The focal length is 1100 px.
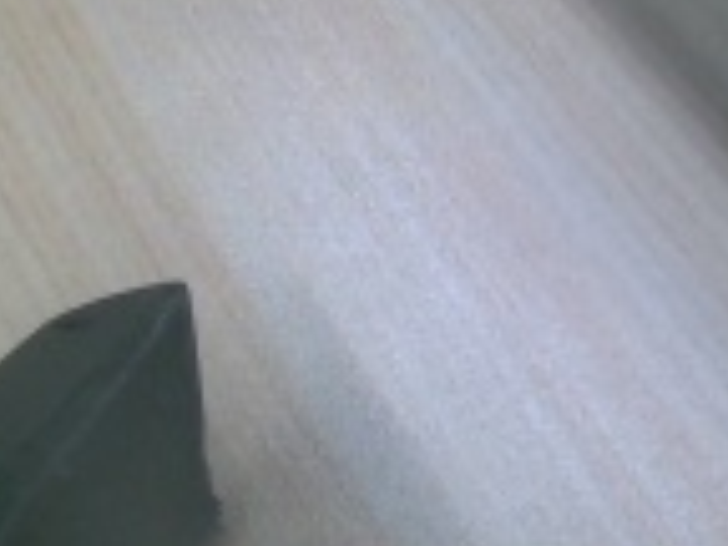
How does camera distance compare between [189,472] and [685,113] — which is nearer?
[189,472]

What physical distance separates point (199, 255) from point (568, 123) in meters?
0.041

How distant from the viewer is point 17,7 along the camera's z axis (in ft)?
0.451

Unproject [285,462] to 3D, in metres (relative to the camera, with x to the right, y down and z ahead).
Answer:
(-0.007, 0.018, 0.104)

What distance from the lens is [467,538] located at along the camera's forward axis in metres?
0.098

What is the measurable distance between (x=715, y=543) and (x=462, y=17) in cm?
6.6

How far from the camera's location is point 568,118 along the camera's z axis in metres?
0.118

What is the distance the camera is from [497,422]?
10.3 centimetres

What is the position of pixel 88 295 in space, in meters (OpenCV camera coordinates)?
(-0.027, 0.002, 0.116)

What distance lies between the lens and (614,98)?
0.118m

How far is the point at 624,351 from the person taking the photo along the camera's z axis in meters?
0.104

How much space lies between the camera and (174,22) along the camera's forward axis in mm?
133

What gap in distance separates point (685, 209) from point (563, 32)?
2.7cm

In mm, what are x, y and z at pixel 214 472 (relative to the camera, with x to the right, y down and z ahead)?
(-13, 18, 105)

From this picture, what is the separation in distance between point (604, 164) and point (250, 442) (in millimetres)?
46

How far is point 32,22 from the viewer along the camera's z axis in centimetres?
13.6

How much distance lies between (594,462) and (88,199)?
2.37 inches

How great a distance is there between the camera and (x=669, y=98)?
4.61 inches

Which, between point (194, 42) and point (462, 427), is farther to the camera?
point (194, 42)

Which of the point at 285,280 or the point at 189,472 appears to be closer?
the point at 189,472
